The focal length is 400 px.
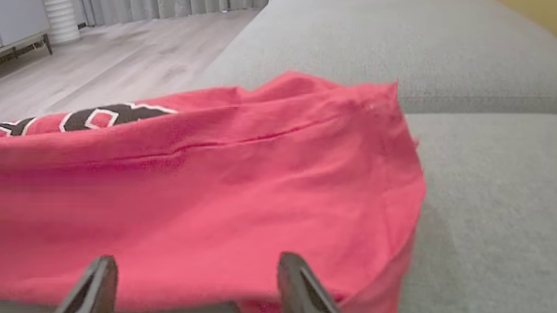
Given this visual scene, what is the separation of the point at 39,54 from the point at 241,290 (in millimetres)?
3292

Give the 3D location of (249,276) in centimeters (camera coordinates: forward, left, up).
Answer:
(14.1, 1.0, -4.3)

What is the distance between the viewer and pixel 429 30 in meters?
0.67

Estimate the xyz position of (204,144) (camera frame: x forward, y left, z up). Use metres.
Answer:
(0.200, 0.037, 0.006)

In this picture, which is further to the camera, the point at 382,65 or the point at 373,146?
the point at 382,65

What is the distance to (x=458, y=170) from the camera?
26.6 cm

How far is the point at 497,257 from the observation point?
191 millimetres

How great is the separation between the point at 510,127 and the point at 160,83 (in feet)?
5.67

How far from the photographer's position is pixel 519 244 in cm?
20.0

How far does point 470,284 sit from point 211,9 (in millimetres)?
3724

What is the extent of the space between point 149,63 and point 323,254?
2.28 metres

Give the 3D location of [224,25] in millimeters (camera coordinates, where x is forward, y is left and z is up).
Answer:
(3008, 395, 919)

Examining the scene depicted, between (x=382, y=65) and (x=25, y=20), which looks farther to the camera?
(x=25, y=20)

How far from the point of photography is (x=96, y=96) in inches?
69.98

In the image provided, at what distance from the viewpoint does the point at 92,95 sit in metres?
1.80

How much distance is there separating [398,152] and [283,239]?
0.199ft

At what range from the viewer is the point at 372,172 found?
0.592 feet

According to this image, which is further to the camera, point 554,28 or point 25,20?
point 25,20

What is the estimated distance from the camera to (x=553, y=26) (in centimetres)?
80.2

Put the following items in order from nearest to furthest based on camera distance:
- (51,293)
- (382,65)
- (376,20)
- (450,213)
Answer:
(51,293), (450,213), (382,65), (376,20)

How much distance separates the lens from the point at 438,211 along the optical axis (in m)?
0.22

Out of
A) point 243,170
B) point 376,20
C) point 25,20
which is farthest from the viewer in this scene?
point 25,20

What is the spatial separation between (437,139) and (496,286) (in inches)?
5.96
